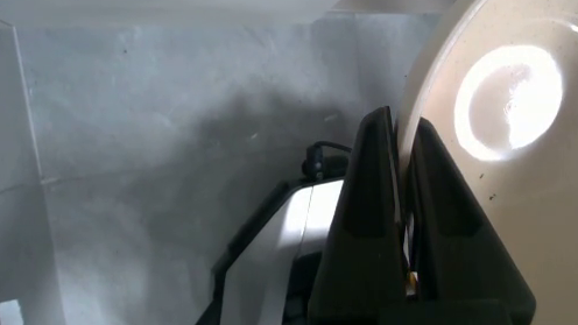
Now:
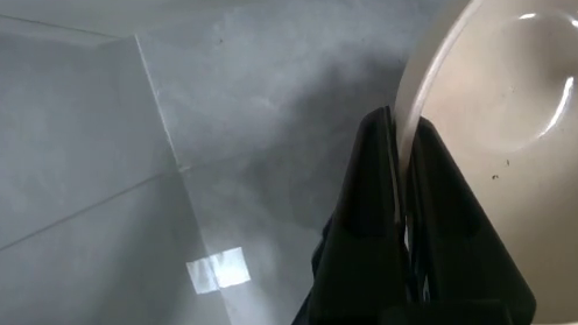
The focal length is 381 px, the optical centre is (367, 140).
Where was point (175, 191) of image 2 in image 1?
[35, 206]
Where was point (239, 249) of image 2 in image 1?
[104, 278]
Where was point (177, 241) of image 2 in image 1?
[30, 265]
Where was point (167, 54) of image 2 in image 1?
[54, 53]
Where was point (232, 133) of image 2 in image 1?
[120, 147]
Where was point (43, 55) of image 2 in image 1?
out of view
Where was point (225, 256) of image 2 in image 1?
[84, 286]
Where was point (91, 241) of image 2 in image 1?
out of view
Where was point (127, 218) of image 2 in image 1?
out of view
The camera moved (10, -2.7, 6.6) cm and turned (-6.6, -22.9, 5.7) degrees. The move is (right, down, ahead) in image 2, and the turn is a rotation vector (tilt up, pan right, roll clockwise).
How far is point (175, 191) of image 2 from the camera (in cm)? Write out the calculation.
Match in image 1: (35, 206)
Lens distortion: too large to triangulate
Depth by eye ≈ 64.5 cm
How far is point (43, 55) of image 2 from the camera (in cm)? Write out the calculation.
Match in image 1: out of view, so can't triangulate
Depth by eye ≈ 43.8 cm
